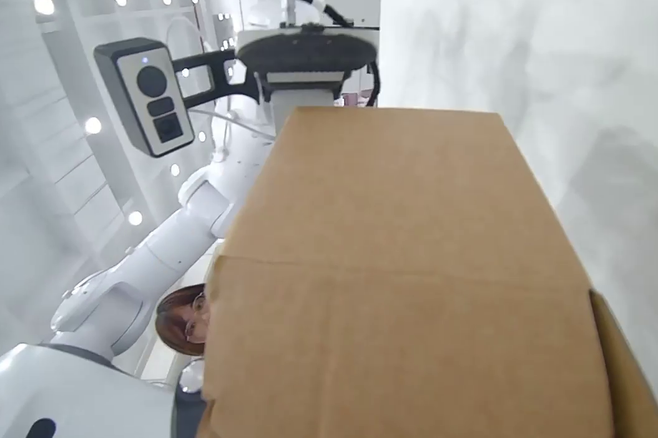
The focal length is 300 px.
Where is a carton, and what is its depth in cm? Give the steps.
Position in the image: (402, 310)
Opposite edges: (216, 259), (634, 362)
Size in pixels = √((634 - 216)² + (362 - 259)²) = 431 px
Real size ≈ 8.1 cm
Depth = focal length · real size / size in pixels = 300 · 8.1 / 431 = 5.6 cm
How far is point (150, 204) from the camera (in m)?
5.328
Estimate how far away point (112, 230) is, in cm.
467.9
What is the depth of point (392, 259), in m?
0.062
